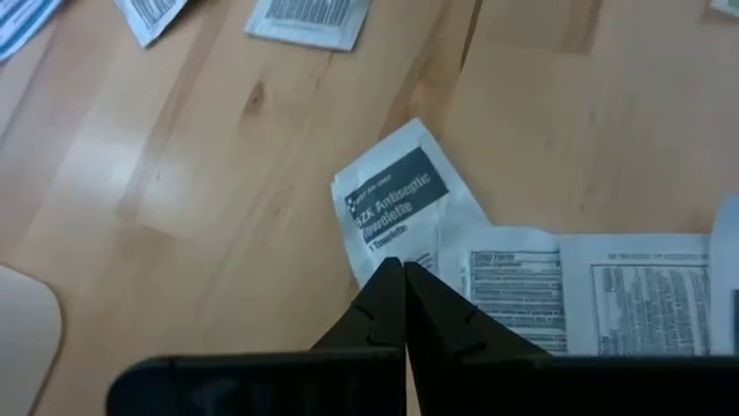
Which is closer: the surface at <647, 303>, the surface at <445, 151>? the surface at <647, 303>
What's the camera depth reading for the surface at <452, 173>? about 5.2 inches
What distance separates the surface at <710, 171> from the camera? about 4.6 inches
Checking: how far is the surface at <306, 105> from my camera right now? about 6.2 inches
